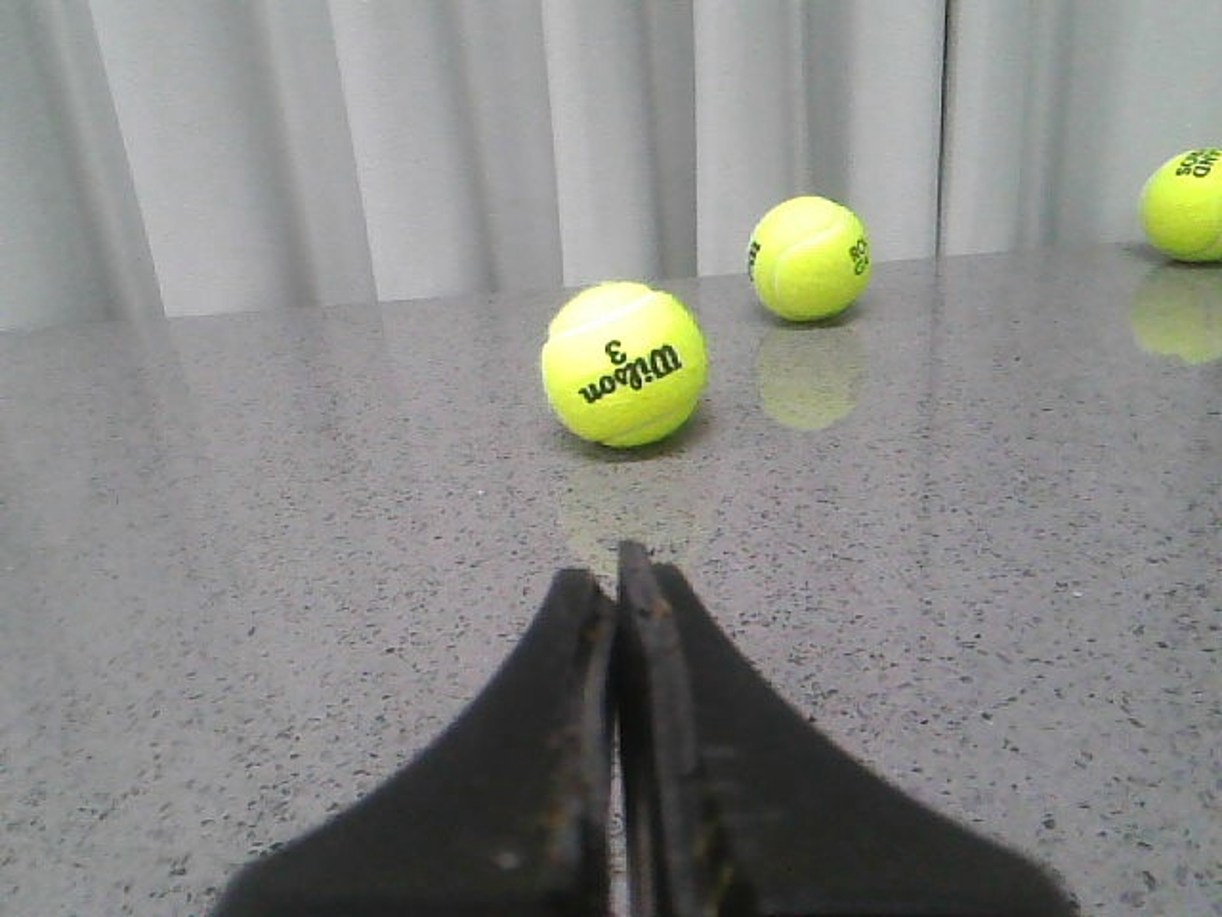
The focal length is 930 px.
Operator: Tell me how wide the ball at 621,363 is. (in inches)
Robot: I'd estimate 2.7in.
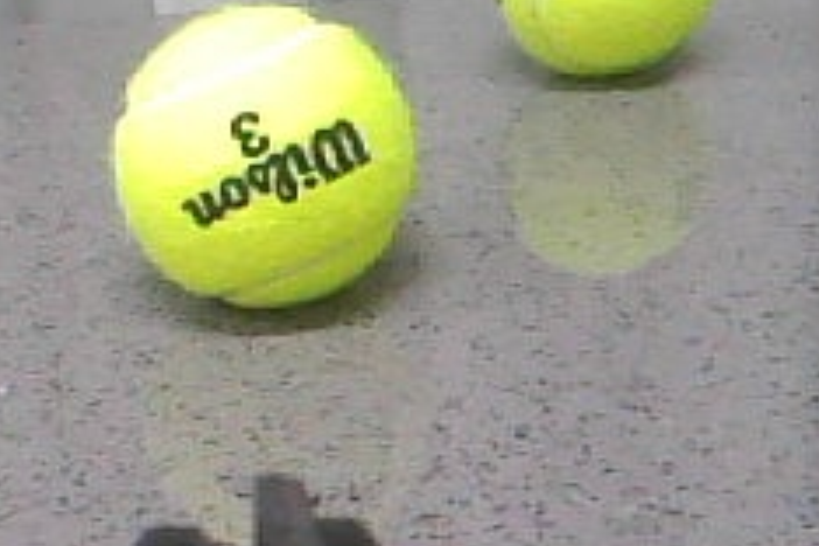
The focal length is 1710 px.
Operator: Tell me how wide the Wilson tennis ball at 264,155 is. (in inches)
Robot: I'd estimate 2.7in.
